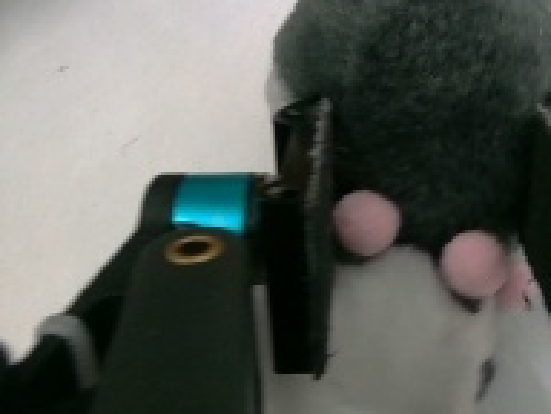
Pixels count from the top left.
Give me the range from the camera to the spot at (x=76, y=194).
About 19.7 centimetres from the camera.

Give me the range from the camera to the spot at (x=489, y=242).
About 9.7 centimetres from the camera.

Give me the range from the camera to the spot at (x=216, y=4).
About 22.0 centimetres from the camera.

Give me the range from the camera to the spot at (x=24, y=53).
About 25.1 centimetres from the camera.

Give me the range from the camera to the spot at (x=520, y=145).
About 9.7 centimetres from the camera.

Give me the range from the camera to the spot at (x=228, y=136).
About 18.3 centimetres from the camera.

